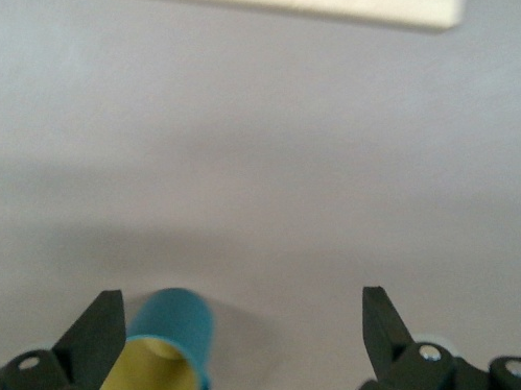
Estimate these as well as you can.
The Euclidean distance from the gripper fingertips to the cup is 20.2 cm.
